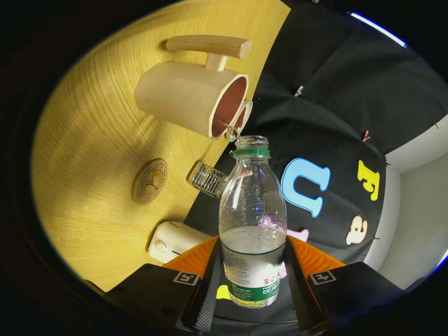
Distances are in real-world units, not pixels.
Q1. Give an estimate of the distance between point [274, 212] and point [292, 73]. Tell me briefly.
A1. Estimated: 112.1 cm.

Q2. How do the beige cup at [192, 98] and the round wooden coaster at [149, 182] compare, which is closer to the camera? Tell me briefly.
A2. Closer: the beige cup

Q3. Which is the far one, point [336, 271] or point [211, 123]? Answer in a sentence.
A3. That would be point [211, 123].

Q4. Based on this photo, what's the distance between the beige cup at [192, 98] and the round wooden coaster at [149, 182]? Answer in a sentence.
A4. My estimate is 17.9 cm.

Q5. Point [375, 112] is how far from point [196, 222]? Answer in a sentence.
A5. The distance is about 146.3 cm.

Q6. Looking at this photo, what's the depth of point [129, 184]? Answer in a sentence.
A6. That's 19.5 cm.

